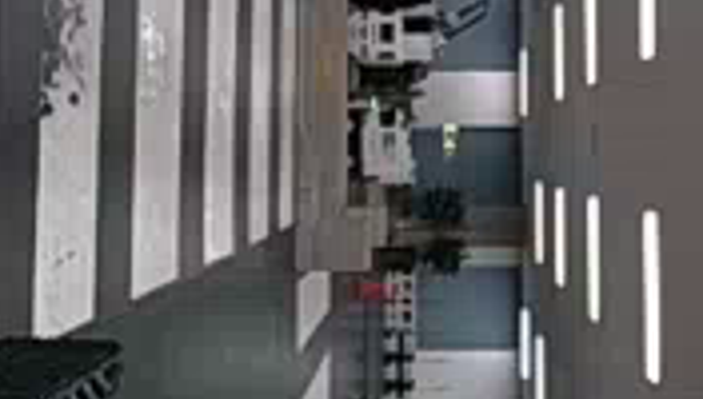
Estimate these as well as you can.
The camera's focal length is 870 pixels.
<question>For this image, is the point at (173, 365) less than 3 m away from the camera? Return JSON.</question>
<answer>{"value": false}</answer>
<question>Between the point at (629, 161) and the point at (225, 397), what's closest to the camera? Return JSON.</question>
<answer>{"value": "point at (225, 397)"}</answer>
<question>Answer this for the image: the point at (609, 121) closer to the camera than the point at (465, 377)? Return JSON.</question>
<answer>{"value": true}</answer>
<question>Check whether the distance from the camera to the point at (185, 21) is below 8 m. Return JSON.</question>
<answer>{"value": true}</answer>
